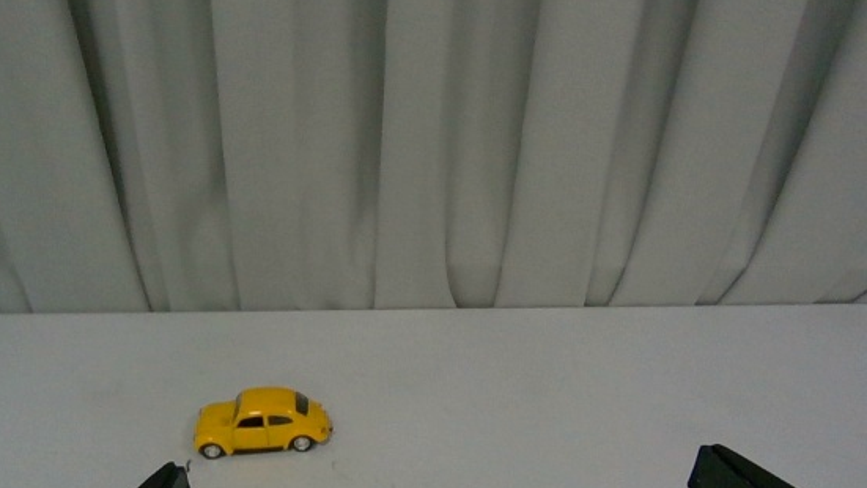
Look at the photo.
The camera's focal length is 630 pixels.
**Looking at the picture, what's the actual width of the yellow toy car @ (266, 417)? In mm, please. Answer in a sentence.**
Edge to edge, the yellow toy car @ (266, 417) spans 47 millimetres.

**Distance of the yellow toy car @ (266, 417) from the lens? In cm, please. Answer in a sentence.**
Looking through the camera, the yellow toy car @ (266, 417) is about 44.9 centimetres away.

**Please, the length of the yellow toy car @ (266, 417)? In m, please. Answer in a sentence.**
Taking its longest dimension, the yellow toy car @ (266, 417) measures about 0.096 metres.

